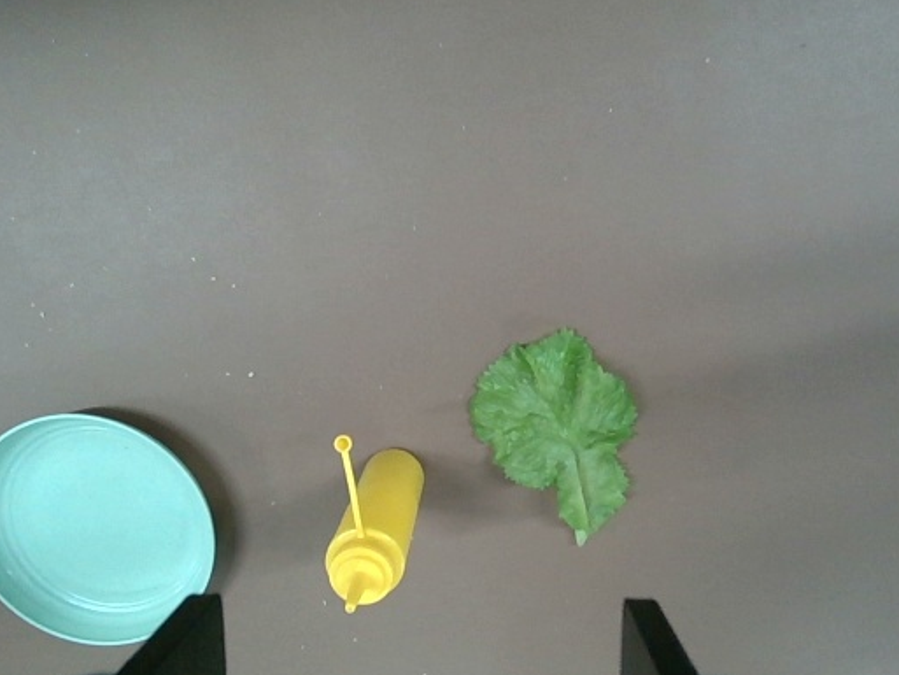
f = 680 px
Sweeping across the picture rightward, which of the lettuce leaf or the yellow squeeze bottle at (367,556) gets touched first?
the yellow squeeze bottle
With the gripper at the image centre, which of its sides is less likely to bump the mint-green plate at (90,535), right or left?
right
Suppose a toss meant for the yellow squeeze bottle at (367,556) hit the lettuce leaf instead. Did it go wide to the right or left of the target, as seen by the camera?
right
